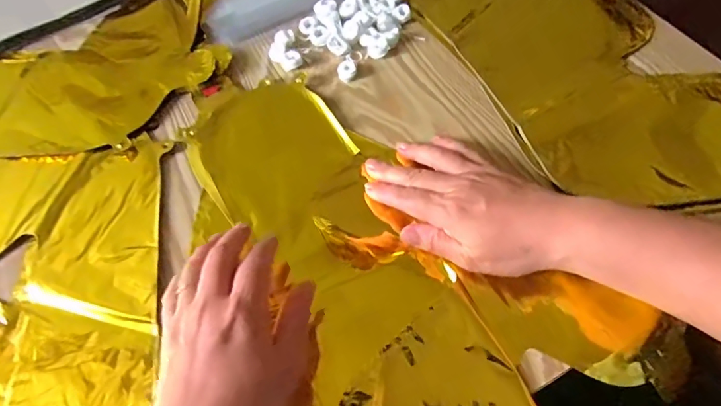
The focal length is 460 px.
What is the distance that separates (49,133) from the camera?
435mm

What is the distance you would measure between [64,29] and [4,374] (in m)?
0.376

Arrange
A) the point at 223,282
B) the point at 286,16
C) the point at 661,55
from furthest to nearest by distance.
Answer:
the point at 286,16
the point at 661,55
the point at 223,282

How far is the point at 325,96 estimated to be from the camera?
442mm

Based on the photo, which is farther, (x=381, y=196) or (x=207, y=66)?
(x=207, y=66)

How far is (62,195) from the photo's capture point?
0.395m

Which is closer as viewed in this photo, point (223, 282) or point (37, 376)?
point (223, 282)

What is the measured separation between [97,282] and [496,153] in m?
0.337

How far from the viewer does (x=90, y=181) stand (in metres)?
0.401

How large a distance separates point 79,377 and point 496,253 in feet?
0.982

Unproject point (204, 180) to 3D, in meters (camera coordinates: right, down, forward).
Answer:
(-0.135, -0.019, 0.402)

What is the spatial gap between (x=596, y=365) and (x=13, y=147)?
0.526 m

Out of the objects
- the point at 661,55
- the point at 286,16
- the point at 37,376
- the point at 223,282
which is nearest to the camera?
the point at 223,282

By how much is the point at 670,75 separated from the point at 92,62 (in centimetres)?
56.7

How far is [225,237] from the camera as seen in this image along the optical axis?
31.8cm

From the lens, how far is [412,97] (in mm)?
437

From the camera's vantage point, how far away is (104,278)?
0.357 m

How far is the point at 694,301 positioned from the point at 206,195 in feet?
1.164

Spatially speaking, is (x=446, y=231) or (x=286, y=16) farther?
(x=286, y=16)

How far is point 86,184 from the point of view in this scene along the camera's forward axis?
1.309 feet

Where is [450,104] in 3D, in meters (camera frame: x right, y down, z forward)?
(0.083, -0.091, 0.428)

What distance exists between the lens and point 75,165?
1.351 ft

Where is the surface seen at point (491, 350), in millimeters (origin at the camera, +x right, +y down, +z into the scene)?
(88, 100, 311)
